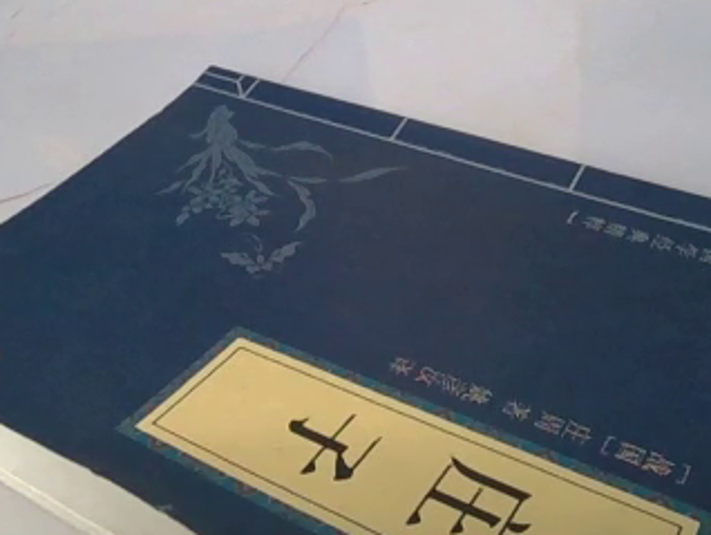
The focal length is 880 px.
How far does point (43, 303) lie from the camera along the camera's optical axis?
0.19 m

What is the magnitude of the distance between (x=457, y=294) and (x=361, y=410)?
0.04 metres

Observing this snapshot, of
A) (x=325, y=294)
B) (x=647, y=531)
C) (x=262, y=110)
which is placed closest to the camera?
(x=647, y=531)

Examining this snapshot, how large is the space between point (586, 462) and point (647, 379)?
2.3cm

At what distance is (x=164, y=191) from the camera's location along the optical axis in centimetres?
22.3

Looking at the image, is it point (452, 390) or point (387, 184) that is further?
point (387, 184)

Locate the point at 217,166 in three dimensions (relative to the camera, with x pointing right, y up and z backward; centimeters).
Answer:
(-3.6, 2.6, -23.0)

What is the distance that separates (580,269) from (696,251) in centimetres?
2.7

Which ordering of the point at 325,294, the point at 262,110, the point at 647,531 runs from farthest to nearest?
1. the point at 262,110
2. the point at 325,294
3. the point at 647,531

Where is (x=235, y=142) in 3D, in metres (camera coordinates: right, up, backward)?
(-0.032, 0.034, -0.238)

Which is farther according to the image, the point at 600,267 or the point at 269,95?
the point at 269,95

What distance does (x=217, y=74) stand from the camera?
26.9 cm

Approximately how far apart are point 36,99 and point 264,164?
0.325ft

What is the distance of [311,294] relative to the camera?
0.625 ft

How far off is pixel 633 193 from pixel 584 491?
85 millimetres

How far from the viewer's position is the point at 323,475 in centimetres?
15.4

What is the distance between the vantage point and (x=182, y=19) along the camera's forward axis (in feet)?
0.98

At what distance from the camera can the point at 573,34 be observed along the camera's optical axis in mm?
261

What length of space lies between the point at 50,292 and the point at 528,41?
0.511 ft

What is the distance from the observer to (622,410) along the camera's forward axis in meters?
0.17

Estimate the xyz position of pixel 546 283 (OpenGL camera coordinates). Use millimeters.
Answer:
(41, -3, -189)

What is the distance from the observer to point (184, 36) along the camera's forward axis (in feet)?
0.96

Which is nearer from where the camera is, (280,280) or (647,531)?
(647,531)
